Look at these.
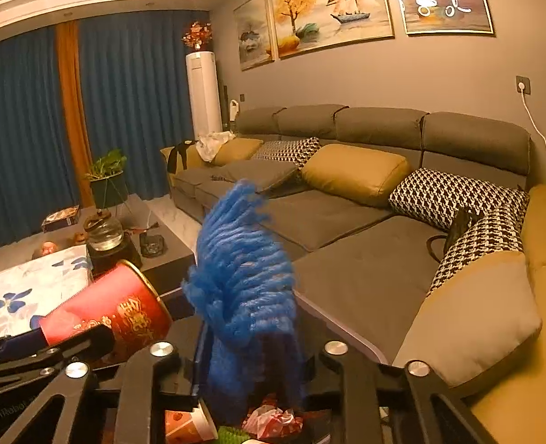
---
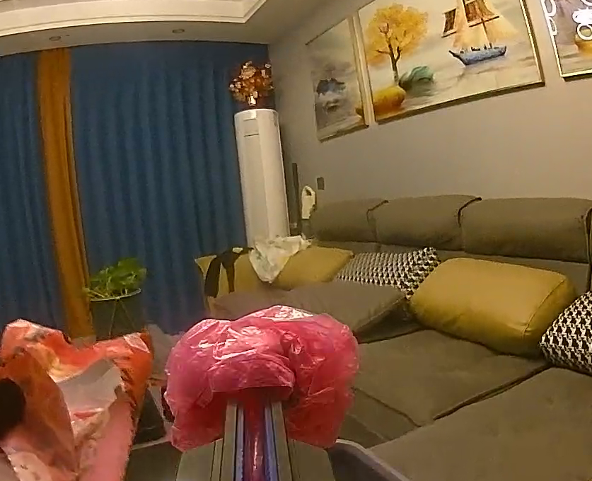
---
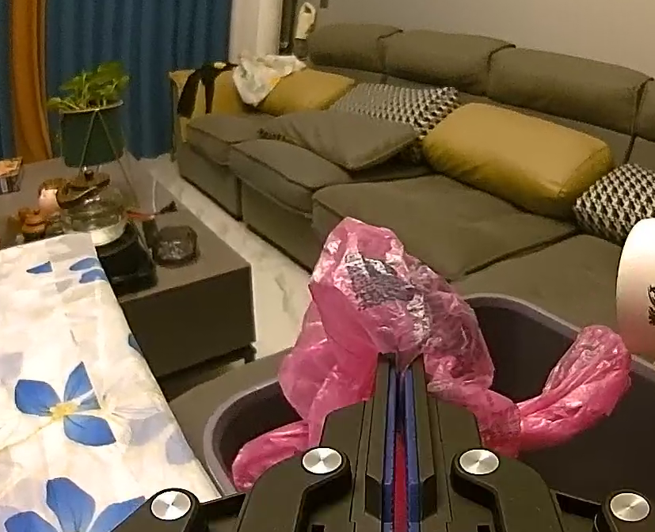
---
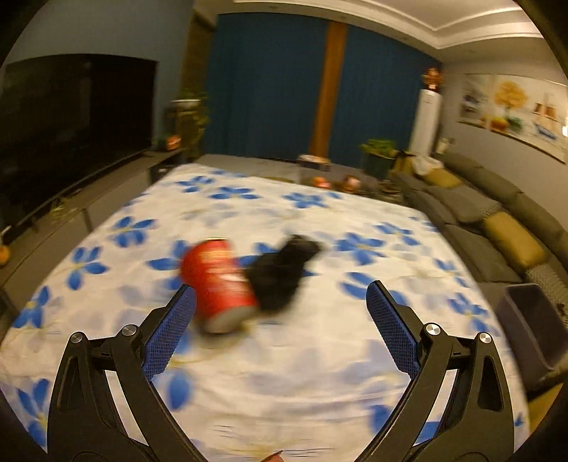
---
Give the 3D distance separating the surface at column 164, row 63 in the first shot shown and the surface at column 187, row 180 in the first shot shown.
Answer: ~1.82 metres
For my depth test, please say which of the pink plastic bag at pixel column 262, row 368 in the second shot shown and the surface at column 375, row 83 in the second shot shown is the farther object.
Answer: The surface at column 375, row 83 in the second shot shown
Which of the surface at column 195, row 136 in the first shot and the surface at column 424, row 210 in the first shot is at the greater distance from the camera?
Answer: The surface at column 195, row 136 in the first shot
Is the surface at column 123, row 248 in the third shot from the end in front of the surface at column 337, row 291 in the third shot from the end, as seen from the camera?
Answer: No
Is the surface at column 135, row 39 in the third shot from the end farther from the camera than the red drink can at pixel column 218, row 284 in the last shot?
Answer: Yes
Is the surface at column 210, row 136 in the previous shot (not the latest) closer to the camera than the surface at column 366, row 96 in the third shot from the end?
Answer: Yes
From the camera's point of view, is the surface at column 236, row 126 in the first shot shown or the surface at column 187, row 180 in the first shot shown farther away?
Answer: The surface at column 236, row 126 in the first shot shown
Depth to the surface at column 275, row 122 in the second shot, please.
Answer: ~3.39 metres
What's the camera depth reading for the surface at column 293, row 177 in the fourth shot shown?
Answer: ~2.65 metres
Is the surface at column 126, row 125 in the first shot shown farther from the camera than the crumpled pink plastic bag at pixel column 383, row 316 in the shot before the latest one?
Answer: Yes
